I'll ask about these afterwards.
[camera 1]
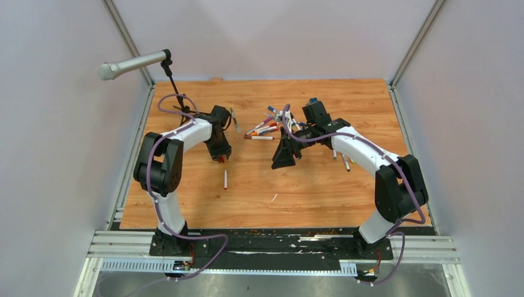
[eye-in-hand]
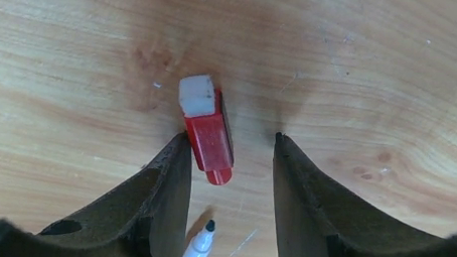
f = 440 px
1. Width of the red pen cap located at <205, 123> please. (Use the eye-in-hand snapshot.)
About 0.5 in, judging by the image.
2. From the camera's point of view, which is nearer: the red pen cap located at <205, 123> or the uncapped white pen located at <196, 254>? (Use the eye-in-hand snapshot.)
The red pen cap is the nearer one.
